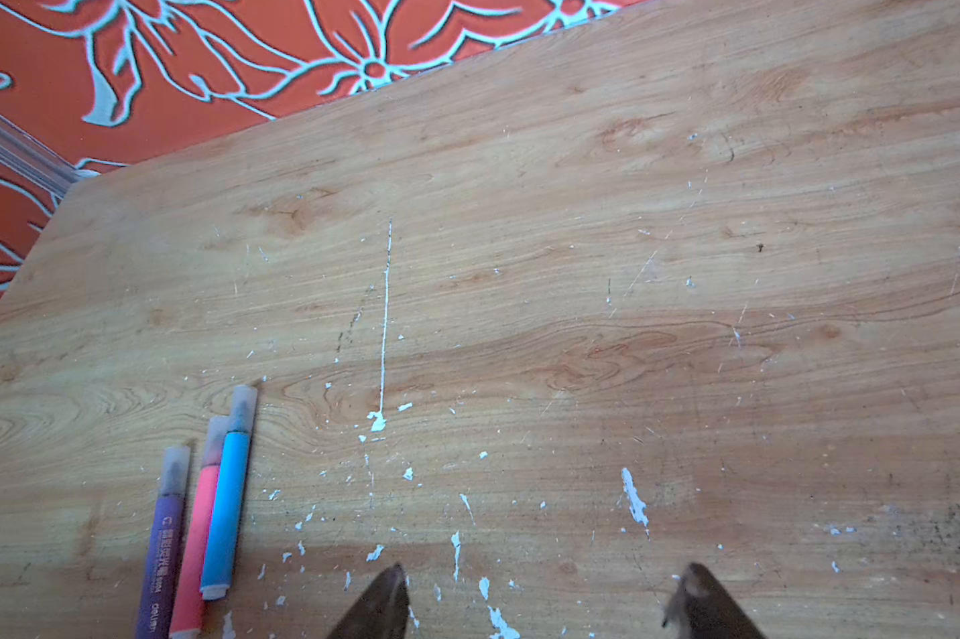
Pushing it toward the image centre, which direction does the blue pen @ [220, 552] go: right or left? right
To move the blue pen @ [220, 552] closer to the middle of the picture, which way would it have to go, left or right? right
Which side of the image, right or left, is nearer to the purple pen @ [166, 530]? left
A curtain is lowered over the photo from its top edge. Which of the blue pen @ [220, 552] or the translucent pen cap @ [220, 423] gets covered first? the translucent pen cap
